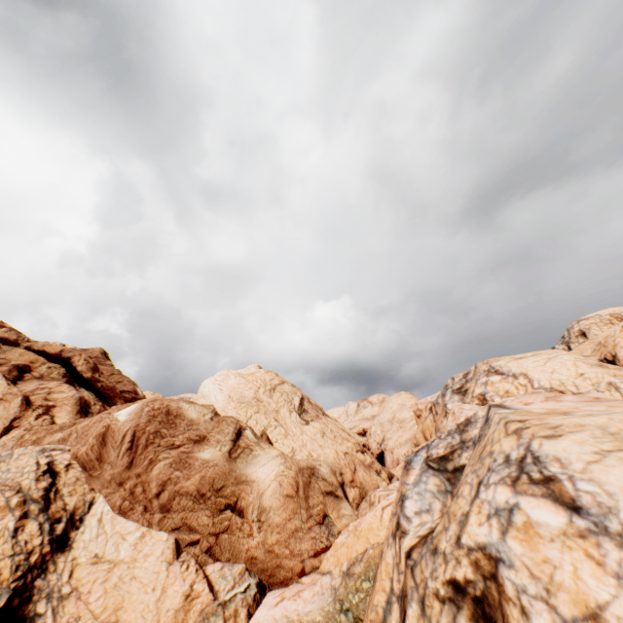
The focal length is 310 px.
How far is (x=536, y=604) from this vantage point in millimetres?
4559

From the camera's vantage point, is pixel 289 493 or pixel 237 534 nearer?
pixel 237 534

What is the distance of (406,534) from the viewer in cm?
819

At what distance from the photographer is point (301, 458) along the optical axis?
78.2ft

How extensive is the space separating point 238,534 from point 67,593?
8.06 metres

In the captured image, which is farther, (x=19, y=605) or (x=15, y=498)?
(x=15, y=498)

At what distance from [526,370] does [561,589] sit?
26.3 m

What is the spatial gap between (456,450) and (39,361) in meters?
41.8

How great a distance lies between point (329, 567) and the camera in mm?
18641

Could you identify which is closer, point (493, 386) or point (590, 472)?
point (590, 472)

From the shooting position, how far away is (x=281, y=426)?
28.7 m

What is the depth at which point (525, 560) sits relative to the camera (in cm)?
499

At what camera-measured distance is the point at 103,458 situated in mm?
19672

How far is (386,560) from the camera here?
27.3 feet

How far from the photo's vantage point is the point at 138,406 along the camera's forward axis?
21938 mm

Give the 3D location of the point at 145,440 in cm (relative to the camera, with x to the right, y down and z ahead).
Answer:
(-1085, 843, 2036)

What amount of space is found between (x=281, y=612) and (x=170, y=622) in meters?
5.06

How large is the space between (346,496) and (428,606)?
20649 mm

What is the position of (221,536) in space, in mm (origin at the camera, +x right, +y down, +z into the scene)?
(-5253, 13146, 18172)

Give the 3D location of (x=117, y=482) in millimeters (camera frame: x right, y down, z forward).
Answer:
(-11699, 10292, 18766)

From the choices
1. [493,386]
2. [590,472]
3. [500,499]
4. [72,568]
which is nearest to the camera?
[590,472]

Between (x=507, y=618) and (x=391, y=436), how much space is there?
193 feet

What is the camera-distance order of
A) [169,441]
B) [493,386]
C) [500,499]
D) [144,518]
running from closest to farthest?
[500,499] < [144,518] < [169,441] < [493,386]
